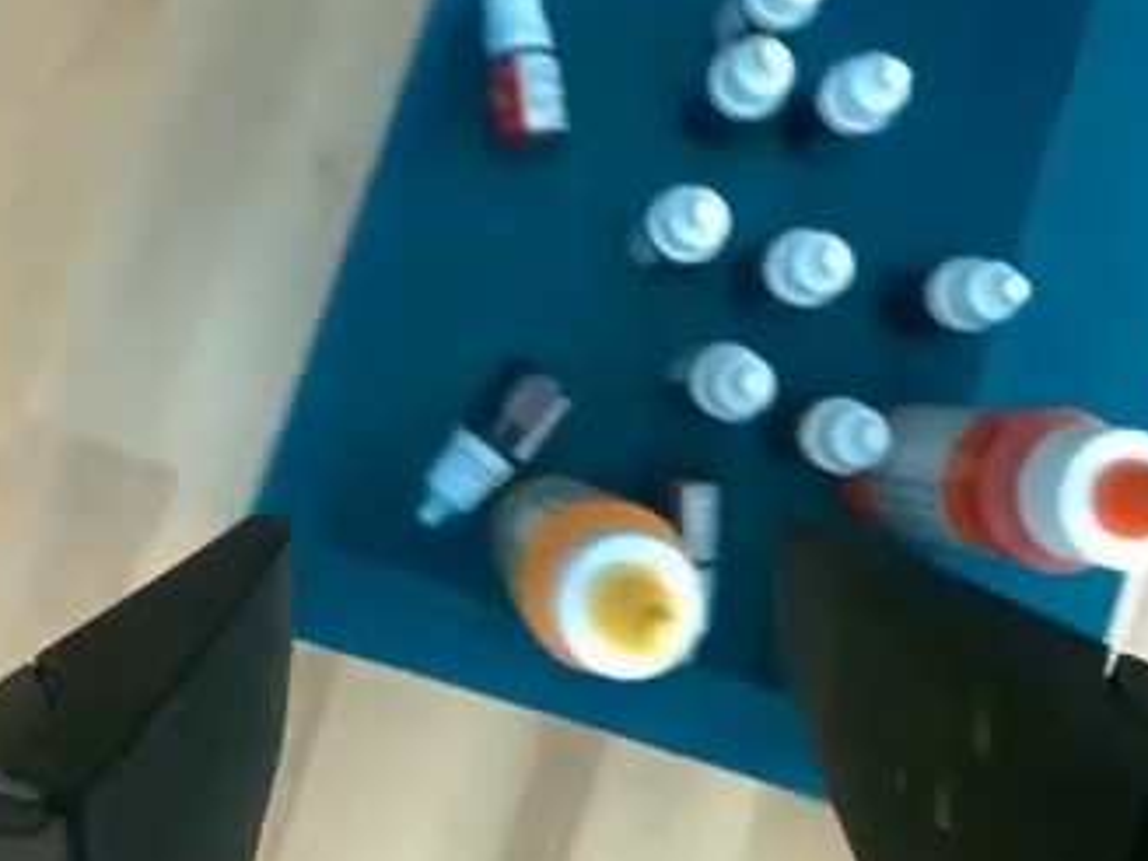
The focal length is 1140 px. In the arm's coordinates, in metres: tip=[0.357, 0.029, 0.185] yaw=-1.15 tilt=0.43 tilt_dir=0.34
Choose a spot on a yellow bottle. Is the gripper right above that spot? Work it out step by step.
Yellow bottle: pixel (603, 579)
Where the gripper would land: (463, 506)
Gap right in the image: about 0.021 m
Gap up in the image: about -0.010 m
Image right, in the arm's axes = (cos(yaw), sin(yaw)) = (cos(-1.15), sin(-1.15)) = (0.408, -0.913)
Image up, in the arm's axes = (-sin(yaw), cos(yaw)) = (0.913, 0.408)
Move = gap right * image right + gap up * image up = 0.021 * (0.408, -0.913) + (-0.010) * (0.913, 0.408) = (-0.001, -0.023) m
New position = tip + move = (0.357, 0.029) + (-0.001, -0.023) = (0.356, 0.006) m
Length of the move = sqrt((-0.001)^2 + (-0.023)^2) = 0.023 m
Lined up (within 0.02 m)? 0.023 >= 0.02, so no
